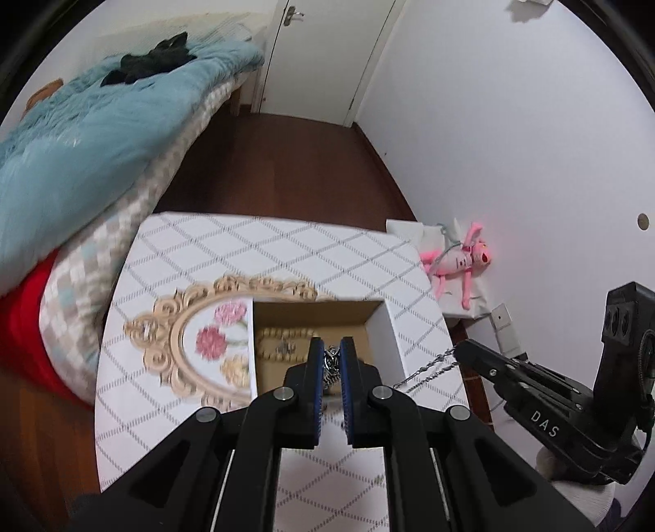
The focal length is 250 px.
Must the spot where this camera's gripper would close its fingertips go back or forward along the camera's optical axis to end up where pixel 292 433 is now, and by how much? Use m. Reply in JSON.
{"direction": "back", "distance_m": 0.069}

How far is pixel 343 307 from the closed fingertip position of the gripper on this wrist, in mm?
192

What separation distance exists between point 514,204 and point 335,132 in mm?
1675

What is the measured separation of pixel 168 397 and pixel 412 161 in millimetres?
1465

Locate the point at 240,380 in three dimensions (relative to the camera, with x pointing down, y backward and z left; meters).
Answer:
(0.127, -0.278, 0.110)

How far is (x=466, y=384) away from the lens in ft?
2.792

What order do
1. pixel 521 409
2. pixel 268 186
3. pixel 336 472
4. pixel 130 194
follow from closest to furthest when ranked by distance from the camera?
pixel 521 409
pixel 336 472
pixel 130 194
pixel 268 186

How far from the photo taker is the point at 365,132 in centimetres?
182.6

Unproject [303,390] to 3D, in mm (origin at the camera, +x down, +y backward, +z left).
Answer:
(38, -78, 9)

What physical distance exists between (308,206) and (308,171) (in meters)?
0.338

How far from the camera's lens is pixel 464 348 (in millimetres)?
168

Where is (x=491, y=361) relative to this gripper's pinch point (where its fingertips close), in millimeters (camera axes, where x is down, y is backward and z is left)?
(27, -19, -119)

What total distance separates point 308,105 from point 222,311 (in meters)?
2.132

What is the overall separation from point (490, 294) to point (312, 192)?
3.204 ft

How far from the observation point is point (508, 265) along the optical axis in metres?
0.716

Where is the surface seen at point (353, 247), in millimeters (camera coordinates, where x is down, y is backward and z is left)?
(-57, -467, -45)

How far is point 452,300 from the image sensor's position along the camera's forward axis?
82.1 centimetres

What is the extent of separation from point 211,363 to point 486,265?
3.045ft

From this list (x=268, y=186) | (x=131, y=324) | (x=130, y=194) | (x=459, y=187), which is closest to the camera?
(x=131, y=324)

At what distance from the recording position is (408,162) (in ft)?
4.263

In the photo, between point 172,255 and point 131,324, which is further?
point 172,255

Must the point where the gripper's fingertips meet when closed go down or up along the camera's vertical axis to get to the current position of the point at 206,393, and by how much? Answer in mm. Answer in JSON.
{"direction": "down", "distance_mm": 105}

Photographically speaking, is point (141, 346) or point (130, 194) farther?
point (130, 194)

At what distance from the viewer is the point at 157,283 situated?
0.309 metres

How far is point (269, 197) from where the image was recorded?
1.153m

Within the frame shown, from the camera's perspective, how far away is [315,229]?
46.4 centimetres
